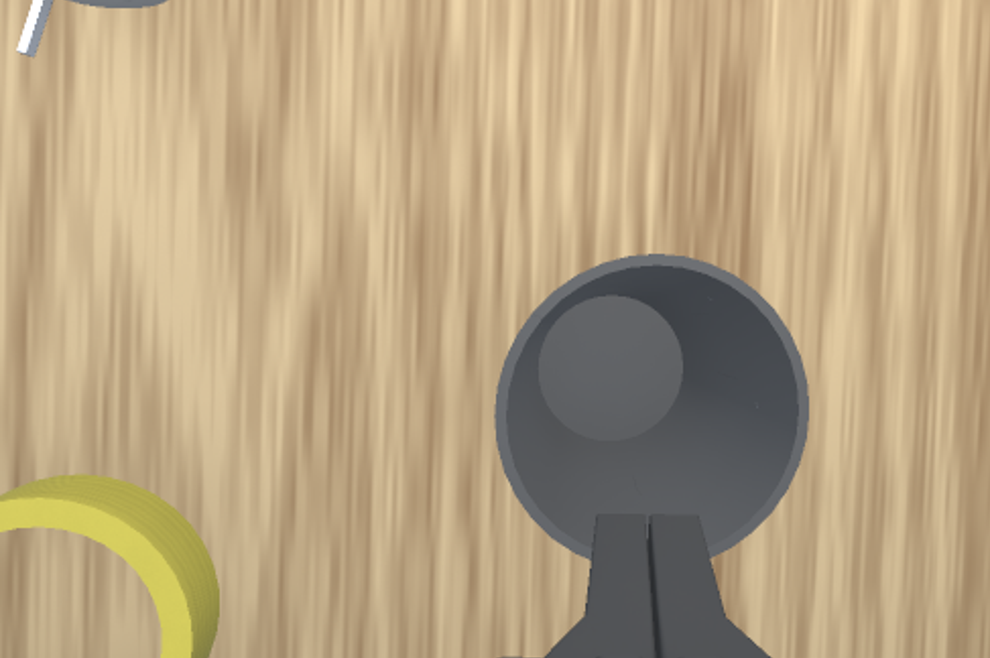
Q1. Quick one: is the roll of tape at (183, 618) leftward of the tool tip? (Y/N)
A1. Y

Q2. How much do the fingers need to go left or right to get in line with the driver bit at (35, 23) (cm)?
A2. Left by 19.4 cm

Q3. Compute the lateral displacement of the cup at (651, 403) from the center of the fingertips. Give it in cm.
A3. Right by 1.3 cm

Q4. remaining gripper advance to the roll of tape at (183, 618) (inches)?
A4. Around 1.7 in

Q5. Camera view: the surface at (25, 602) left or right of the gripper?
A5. Left

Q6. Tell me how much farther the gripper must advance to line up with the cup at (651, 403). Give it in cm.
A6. Around 11.1 cm

